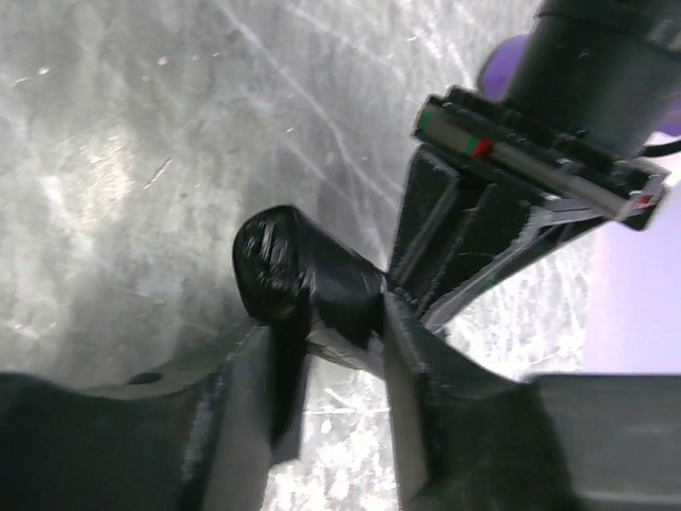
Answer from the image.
Measured from the camera, the farther of point <222, 154> and point <430, 152> is point <222, 154>.
The estimated distance from point <256, 168> to point <222, 154> is 1.9 cm.
The distance between the lens and point <407, 277> is 16.8 cm.
Judging by eye, point <151, 163> is 17.7 cm from the camera.
